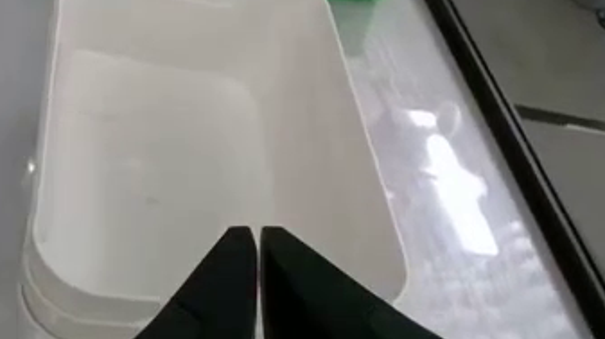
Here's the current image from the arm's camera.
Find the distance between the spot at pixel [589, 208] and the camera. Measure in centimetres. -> 224.8 cm or so.
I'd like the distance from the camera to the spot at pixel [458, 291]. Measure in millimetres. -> I'd say 420 mm.
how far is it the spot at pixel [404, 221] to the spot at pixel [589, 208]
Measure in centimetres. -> They're about 204.2 cm apart.
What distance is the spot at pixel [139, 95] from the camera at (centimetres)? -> Estimated at 37.9 cm.
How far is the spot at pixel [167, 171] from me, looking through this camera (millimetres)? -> 359 mm, roughly.
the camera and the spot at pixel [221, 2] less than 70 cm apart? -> yes
